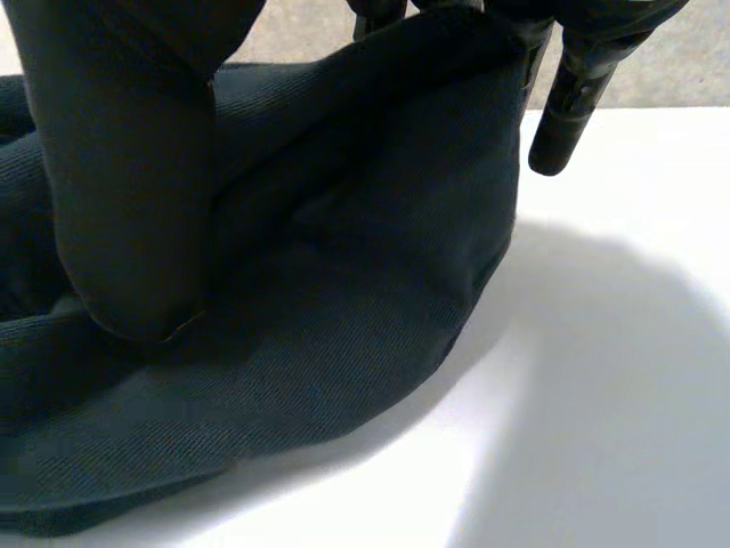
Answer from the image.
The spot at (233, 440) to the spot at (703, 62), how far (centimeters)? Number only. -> 48.2
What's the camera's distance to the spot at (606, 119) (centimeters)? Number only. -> 41.0
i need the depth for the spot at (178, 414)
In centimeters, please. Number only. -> 13.2
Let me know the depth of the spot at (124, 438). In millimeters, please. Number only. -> 130
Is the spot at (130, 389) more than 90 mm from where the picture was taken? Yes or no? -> yes
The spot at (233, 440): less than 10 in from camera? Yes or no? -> yes
